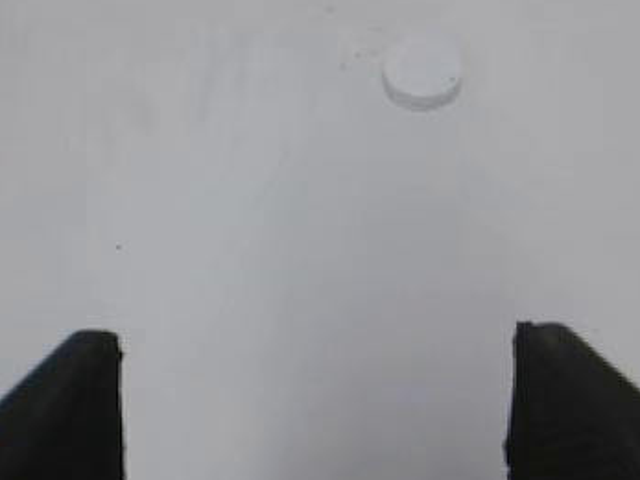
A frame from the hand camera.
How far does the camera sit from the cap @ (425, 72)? ~44.8 centimeters
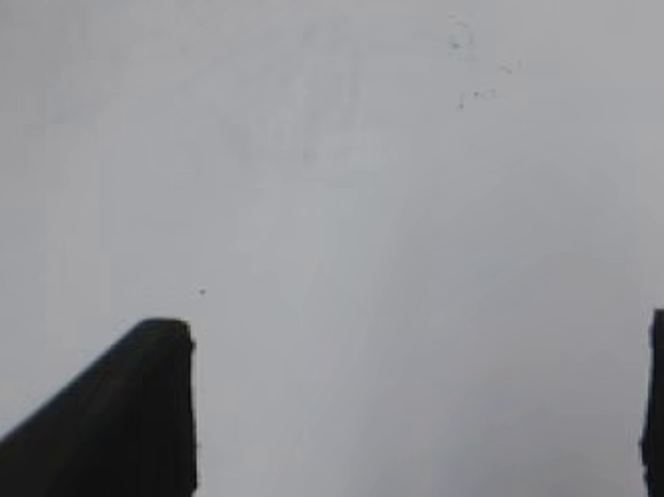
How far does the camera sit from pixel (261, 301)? ~39.3 centimeters
